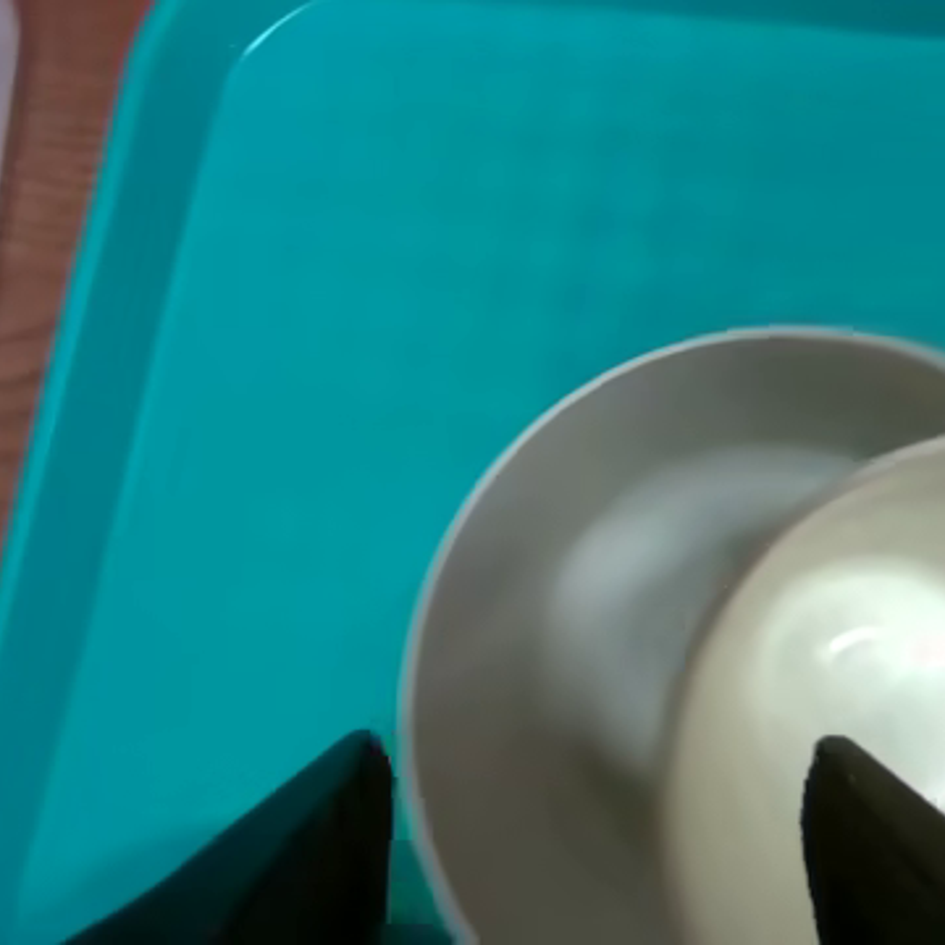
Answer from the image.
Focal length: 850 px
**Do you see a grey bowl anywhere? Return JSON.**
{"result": true}

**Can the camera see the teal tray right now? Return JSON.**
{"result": true}

